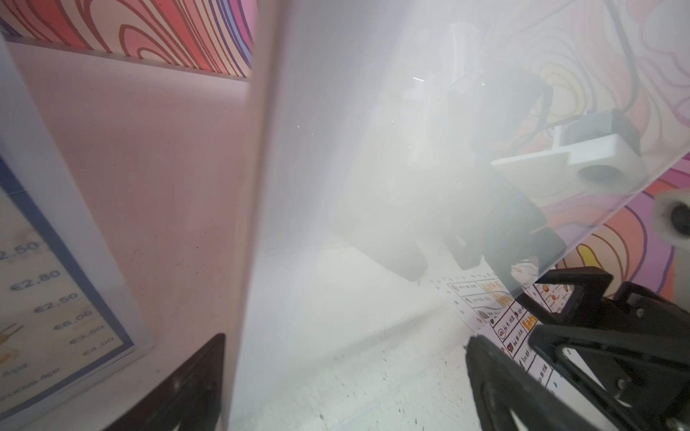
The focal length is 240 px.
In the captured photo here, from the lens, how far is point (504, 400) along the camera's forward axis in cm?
7.5

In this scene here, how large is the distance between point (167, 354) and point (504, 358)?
0.730ft

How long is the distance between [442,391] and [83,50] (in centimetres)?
57.7

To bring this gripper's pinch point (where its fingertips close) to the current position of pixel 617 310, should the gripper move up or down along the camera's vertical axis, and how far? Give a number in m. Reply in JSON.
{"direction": "down", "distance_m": 0.026}

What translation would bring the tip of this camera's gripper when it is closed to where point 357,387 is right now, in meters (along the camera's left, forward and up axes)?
(-0.011, 0.136, -0.107)

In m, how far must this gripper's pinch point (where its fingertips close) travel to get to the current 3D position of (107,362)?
0.161

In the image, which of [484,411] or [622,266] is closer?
[484,411]

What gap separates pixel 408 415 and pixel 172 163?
0.348m

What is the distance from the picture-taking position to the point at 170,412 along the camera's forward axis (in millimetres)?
64

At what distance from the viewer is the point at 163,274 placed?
208mm

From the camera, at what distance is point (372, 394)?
23.3 centimetres

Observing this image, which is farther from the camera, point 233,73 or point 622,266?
point 622,266

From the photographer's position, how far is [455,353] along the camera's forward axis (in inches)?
11.79

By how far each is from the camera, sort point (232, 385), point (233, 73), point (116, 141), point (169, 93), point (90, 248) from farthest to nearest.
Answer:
point (233, 73)
point (169, 93)
point (116, 141)
point (232, 385)
point (90, 248)

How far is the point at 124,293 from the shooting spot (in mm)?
125

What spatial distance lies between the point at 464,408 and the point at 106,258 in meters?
0.342

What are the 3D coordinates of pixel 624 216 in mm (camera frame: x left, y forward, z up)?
(-562, 484, -8)

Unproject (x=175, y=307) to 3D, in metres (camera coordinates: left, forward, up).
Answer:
(0.142, 0.200, -0.074)

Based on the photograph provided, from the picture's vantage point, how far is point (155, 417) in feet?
0.196

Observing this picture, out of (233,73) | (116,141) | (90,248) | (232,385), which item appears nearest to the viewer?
(90,248)

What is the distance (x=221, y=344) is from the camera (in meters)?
0.090

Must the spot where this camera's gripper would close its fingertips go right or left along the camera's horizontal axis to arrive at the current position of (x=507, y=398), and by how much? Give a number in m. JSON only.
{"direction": "right", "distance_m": 0.049}

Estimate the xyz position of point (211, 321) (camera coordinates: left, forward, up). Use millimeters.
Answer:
(116, 206, -88)

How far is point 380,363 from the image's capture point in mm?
252

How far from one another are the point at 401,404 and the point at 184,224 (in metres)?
0.272

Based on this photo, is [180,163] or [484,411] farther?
[180,163]
